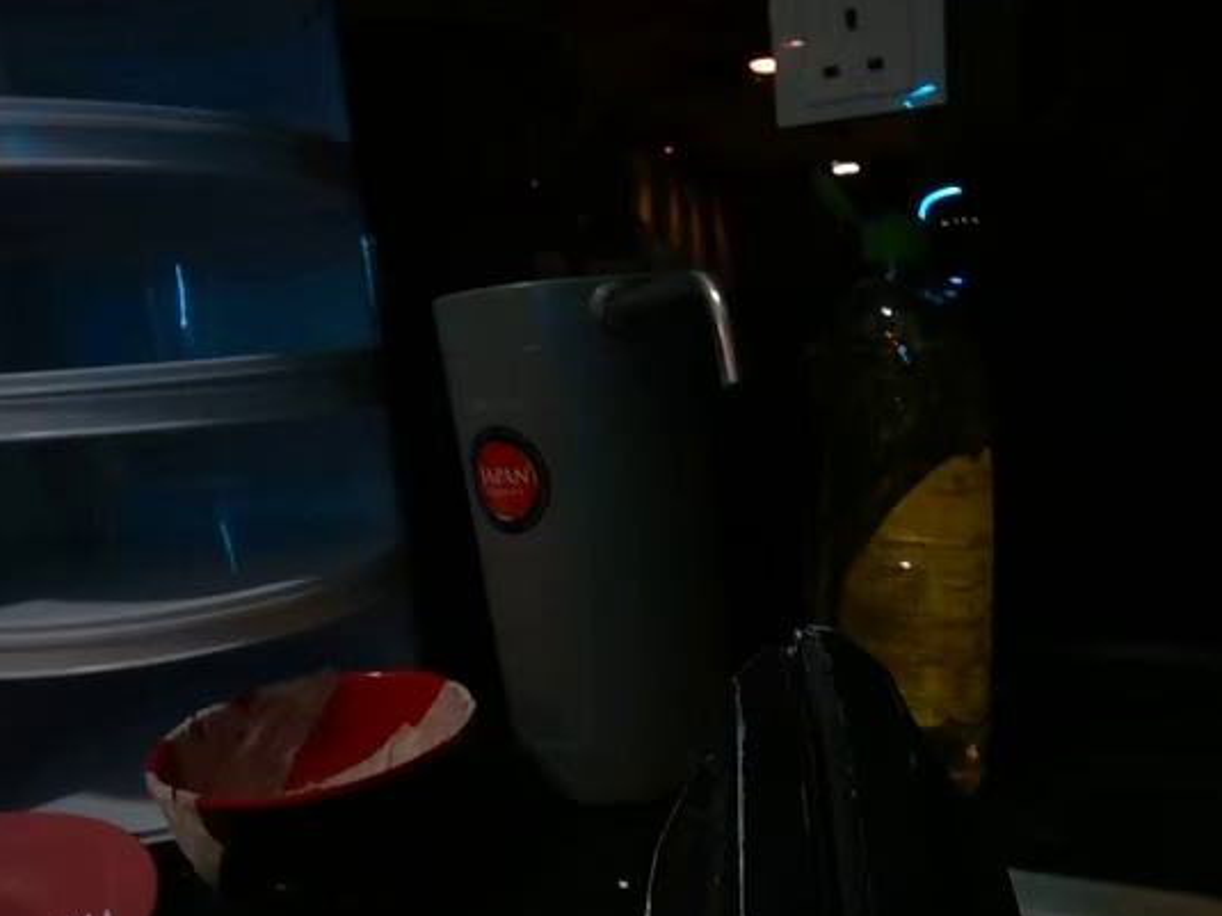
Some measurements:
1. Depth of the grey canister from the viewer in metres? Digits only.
0.417
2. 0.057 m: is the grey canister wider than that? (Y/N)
Y
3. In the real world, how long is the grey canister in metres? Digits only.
0.243
